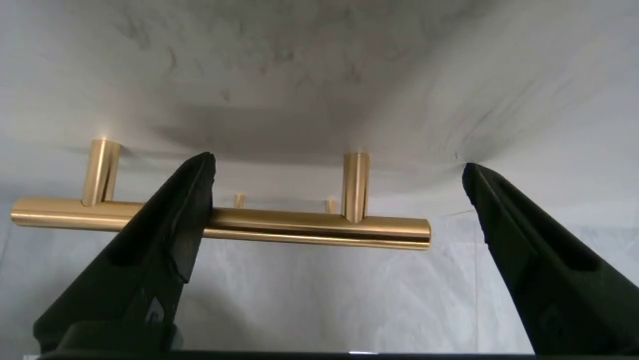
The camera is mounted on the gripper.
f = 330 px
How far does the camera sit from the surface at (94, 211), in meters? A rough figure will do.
0.12 m
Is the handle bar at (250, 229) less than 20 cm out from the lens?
Yes
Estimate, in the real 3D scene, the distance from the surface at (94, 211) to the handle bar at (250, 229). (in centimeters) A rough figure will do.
6 cm
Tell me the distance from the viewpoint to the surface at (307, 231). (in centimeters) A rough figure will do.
12 cm
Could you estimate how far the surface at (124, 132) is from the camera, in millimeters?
124 mm
